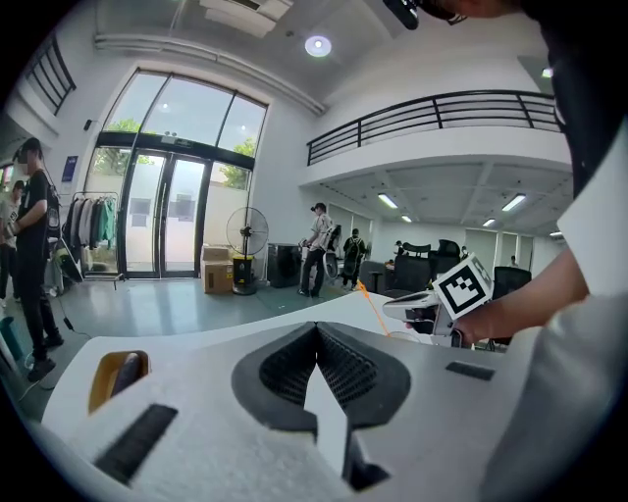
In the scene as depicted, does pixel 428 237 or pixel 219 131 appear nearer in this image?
pixel 219 131

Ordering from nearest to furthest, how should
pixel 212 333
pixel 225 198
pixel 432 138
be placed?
pixel 212 333, pixel 432 138, pixel 225 198

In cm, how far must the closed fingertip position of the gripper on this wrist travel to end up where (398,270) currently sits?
196.6

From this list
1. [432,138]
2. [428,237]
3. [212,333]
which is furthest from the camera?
[428,237]

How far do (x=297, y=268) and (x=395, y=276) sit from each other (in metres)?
2.09

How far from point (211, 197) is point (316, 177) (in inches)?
96.28

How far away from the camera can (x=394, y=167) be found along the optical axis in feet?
7.38

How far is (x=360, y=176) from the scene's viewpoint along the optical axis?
3411 mm

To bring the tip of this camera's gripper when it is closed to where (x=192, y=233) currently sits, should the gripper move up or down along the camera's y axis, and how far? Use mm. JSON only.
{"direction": "up", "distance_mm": 389}

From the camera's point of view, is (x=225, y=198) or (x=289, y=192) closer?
(x=225, y=198)

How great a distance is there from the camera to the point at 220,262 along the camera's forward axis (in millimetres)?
2439

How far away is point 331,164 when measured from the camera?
10.031 ft

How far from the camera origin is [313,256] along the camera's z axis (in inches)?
104.96

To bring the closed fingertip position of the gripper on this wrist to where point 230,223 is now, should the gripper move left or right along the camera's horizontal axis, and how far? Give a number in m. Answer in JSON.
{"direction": "left", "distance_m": 1.832}

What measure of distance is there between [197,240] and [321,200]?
353.5 cm

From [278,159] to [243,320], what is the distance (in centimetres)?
359.3

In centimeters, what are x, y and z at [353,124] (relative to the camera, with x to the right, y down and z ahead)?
(91.8, -291.2, 274.2)

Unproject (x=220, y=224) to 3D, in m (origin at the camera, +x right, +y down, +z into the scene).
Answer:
(-2.053, -0.573, 2.916)

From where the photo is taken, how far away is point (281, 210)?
11.877ft

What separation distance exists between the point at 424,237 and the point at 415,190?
253.4cm

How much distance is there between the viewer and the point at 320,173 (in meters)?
3.31

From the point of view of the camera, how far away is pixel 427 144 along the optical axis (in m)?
1.65

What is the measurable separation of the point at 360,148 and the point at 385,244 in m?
4.35

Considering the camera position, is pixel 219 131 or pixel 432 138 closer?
pixel 432 138

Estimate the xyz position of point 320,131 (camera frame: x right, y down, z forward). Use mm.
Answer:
(190, -3455, 3644)

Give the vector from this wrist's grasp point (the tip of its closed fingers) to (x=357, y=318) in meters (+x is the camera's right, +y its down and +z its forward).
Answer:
(0.177, 0.235, 0.469)

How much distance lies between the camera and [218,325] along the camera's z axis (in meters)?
1.52
